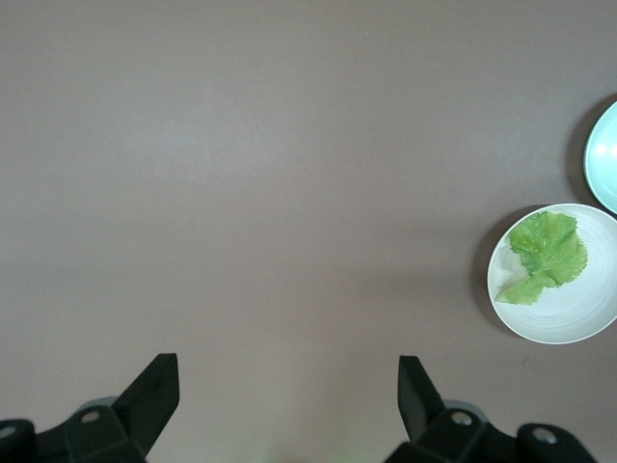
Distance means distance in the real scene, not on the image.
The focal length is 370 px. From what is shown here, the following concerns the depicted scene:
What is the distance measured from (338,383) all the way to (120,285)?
1.371 feet

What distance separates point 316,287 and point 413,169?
9.80 inches

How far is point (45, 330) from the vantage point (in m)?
0.67

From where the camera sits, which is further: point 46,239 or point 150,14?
point 46,239

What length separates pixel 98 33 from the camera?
1.914 ft

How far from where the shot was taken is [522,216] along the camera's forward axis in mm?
595

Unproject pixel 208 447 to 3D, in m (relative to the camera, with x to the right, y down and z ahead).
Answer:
(-0.191, 0.392, 0.688)

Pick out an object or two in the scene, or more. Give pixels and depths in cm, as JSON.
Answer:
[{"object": "beige plate", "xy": [569, 317], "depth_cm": 60.6}, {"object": "lettuce", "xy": [549, 254], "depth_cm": 58.6}]

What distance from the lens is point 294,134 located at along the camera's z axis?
1.943 ft

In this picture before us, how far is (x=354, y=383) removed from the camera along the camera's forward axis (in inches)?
25.75

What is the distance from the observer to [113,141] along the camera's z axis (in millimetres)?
609

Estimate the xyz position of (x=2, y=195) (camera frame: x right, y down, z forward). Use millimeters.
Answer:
(-528, -69, 633)

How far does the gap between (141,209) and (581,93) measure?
71.9cm

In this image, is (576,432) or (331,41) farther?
(576,432)

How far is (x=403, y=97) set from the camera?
57.5 cm

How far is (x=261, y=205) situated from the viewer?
2.011 feet

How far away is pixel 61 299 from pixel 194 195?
31.1cm

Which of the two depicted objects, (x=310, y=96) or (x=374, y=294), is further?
(x=374, y=294)
